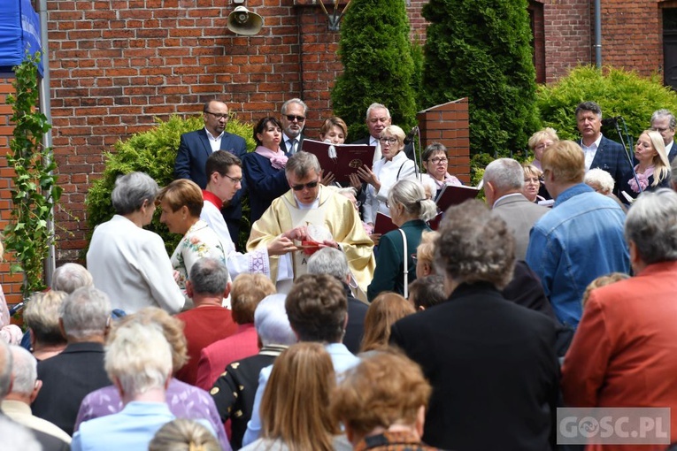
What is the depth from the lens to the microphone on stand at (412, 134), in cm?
1485.0
